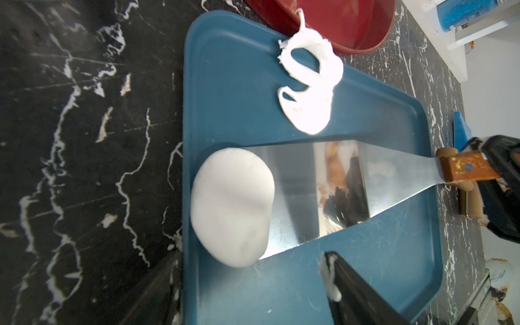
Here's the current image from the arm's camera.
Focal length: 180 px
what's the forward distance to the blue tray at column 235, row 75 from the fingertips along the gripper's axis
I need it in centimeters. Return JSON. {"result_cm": 8.3}
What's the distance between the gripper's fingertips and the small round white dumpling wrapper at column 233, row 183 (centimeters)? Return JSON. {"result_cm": 4.3}
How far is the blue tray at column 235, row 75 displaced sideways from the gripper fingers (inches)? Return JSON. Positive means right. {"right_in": -0.5}
